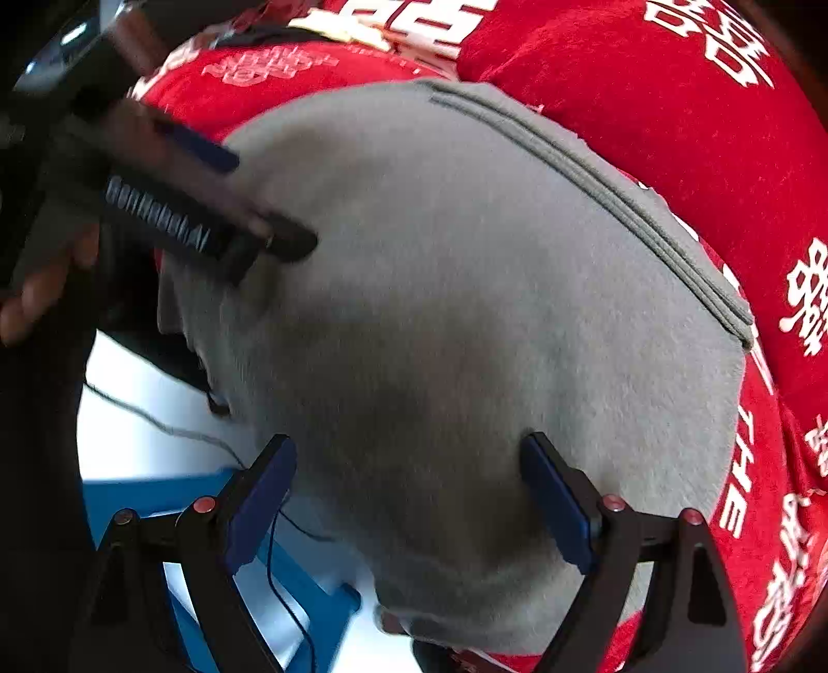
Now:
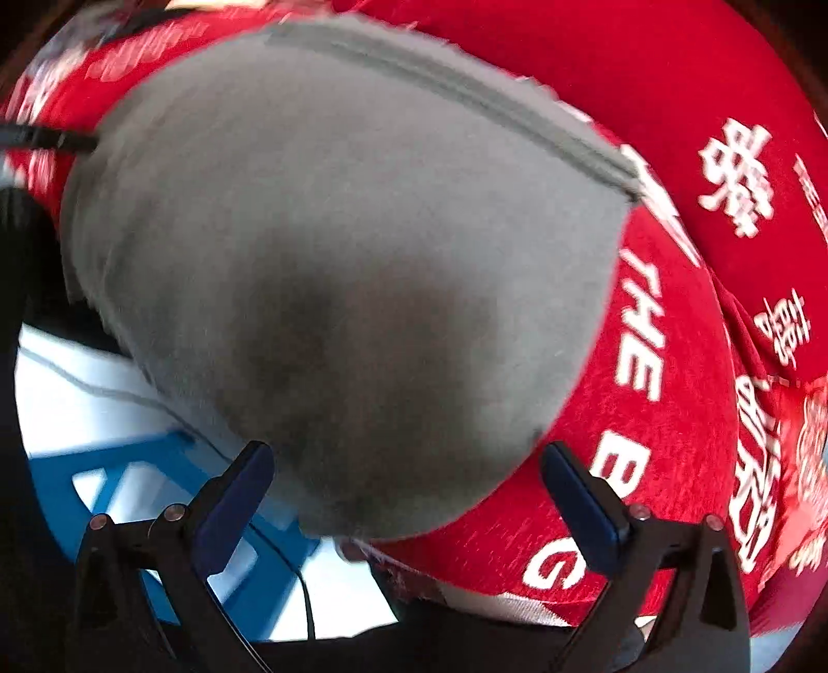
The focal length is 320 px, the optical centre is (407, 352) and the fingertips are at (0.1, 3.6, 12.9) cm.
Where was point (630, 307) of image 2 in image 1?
[736, 460]
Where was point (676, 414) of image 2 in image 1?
[745, 547]
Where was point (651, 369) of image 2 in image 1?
[740, 511]
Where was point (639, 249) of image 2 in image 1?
[744, 398]
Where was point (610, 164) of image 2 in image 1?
[733, 312]
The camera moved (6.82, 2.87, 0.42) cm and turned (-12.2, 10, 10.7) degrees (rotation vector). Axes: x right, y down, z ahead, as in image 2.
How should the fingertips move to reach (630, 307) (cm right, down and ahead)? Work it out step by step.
Same point in image 1: (736, 460)
Lens distortion: too large to triangulate
Depth by eye ~ 15.2 cm
Right of the camera ~ 13.1 cm
Down from the camera ~ -2.6 cm
From the fingertips = (right, down, depth) - fingertips = (13.1, -2.6, 15.2) - (0.1, 3.6, 12.9) = (13.0, -6.2, 2.3) cm
Between the fingers? no
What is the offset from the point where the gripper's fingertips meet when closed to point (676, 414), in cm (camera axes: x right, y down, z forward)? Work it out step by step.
Same point in image 1: (745, 547)
Lens distortion: too large to triangulate
Depth by eye ~ 14.0 cm
Right of the camera ~ 16.4 cm
Down from the camera ~ 3.8 cm
From the fingertips = (right, down, depth) - fingertips = (16.4, 3.8, 14.0) - (0.1, 3.6, 12.9) = (16.3, 0.2, 1.1) cm
Between the fingers? no
